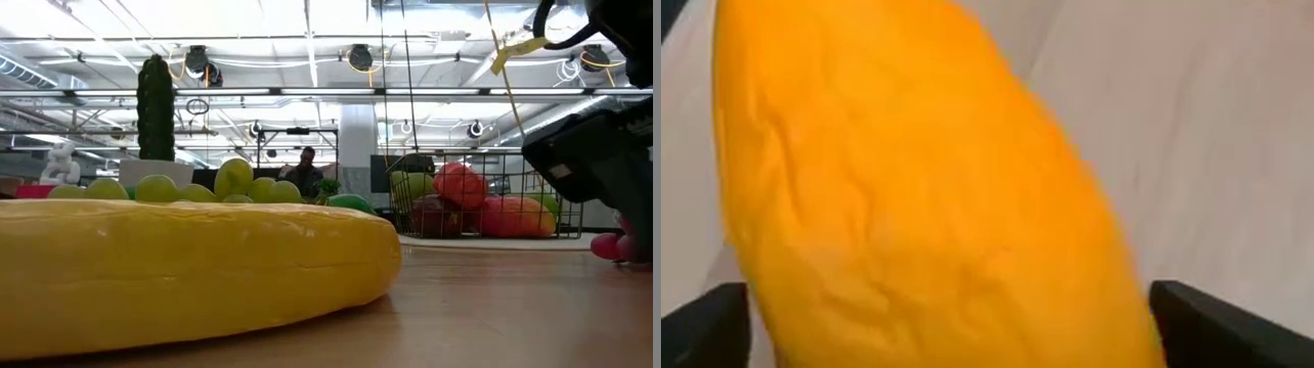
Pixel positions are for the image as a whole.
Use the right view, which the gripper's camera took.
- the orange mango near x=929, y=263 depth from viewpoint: 7.7cm.
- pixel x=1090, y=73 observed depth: 14.8cm.
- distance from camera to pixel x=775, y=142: 8.9cm.
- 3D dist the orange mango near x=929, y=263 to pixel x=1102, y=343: 2.1cm.
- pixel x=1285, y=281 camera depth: 12.8cm.
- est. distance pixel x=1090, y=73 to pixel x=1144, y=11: 1.8cm.
